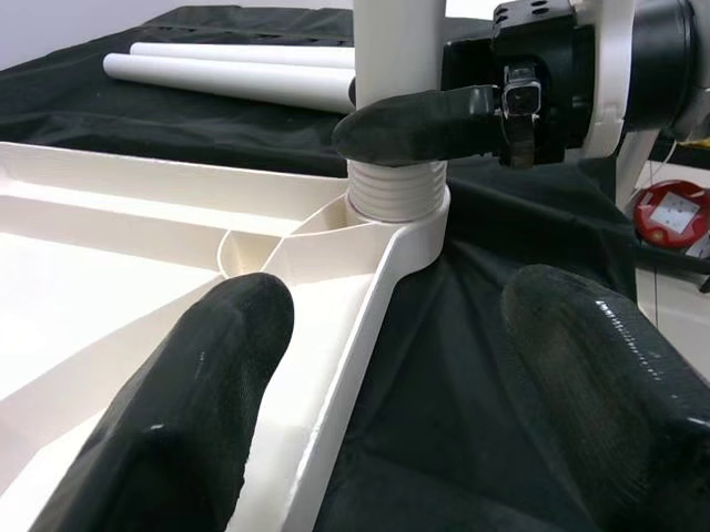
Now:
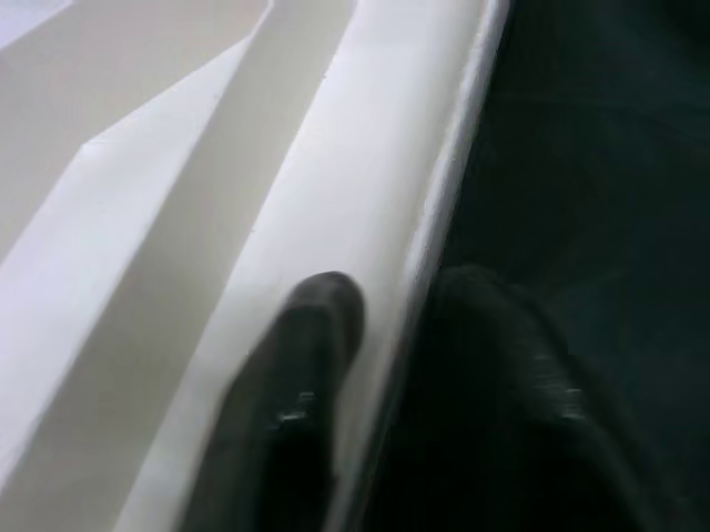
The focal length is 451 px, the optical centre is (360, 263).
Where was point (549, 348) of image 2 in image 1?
on the gripper
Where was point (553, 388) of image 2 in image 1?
on the gripper
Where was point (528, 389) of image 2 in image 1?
on the gripper
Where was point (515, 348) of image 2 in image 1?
on the gripper
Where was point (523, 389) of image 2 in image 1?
on the gripper
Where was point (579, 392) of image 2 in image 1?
on the gripper
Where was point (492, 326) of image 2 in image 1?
on the gripper
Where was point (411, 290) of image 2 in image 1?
out of view
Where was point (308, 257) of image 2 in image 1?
out of view
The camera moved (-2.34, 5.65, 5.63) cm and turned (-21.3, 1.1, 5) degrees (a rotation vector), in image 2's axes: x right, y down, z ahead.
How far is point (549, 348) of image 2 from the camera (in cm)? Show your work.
Match in image 1: it moves with the camera, so can't triangulate
Depth ≈ 6.3 cm
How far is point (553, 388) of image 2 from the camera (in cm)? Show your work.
Match in image 1: it moves with the camera, so can't triangulate
Depth ≈ 6.0 cm
